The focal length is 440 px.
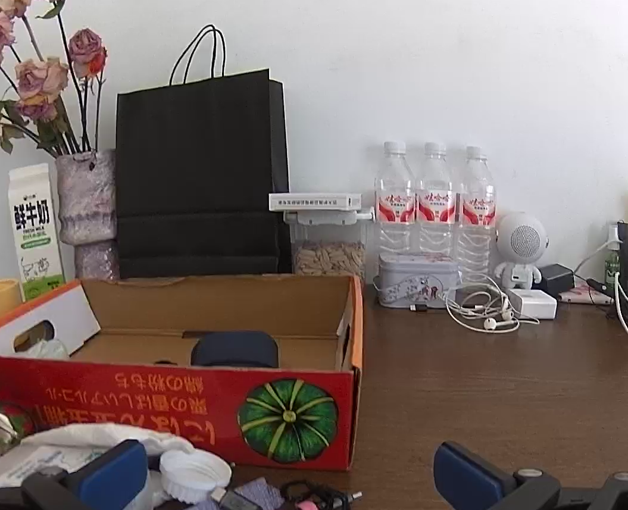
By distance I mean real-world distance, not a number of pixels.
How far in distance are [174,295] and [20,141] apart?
1.962 feet

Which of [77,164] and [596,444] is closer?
[596,444]

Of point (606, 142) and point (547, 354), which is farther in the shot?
point (606, 142)

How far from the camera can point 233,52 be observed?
0.679m

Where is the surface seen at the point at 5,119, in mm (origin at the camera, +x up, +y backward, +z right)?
(264, -607, -518)

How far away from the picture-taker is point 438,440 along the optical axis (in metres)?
0.281

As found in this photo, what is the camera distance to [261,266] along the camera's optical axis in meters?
0.619

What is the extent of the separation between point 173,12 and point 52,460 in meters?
0.742

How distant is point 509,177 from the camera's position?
2.176 feet

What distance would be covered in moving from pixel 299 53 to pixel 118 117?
299mm

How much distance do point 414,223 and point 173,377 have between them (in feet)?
1.582

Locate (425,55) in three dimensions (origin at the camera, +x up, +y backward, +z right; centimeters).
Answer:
(32.6, -64.6, 17.8)

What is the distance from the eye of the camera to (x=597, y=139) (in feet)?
2.063

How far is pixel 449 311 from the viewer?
1.835 feet

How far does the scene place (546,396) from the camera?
0.334 meters

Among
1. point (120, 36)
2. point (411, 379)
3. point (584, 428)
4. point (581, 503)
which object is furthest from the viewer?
point (120, 36)

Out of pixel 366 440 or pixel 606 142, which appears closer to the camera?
pixel 366 440

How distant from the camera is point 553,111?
634 millimetres

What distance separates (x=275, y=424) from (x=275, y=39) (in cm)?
62.5

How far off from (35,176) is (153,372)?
54.4 cm

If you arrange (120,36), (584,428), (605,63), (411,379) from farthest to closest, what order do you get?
(120,36), (605,63), (411,379), (584,428)

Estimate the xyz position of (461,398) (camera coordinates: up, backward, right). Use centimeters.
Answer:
(-11.4, -33.8, 12.3)

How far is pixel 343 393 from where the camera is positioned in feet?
0.769
